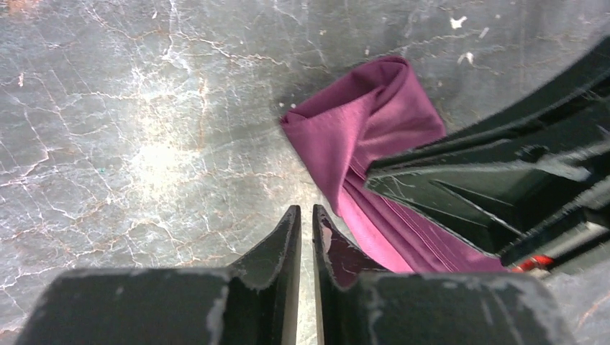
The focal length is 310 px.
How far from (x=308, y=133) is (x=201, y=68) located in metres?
0.07

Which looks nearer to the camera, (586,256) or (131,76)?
(586,256)

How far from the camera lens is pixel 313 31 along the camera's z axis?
177 millimetres

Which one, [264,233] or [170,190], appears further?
[264,233]

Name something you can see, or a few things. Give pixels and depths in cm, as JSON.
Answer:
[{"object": "napkin", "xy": [360, 122], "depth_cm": 17.1}]

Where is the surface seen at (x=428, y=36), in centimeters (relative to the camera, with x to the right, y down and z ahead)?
(7.5, -8.7, 19.5)

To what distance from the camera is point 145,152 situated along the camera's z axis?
6.93 inches

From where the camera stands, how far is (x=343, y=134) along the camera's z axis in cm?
16.9

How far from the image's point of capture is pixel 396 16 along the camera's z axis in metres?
0.19

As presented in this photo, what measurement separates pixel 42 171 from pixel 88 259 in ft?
0.19

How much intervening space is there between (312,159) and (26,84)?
14.8cm

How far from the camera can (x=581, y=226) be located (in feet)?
0.41

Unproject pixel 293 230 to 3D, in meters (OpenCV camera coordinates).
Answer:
(-0.006, 0.020, 0.109)

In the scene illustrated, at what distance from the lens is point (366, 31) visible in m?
0.18

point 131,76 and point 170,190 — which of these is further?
point 170,190

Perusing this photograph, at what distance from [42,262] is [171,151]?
102 millimetres

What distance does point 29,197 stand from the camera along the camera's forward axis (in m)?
0.17

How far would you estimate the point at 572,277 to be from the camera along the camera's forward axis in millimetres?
331
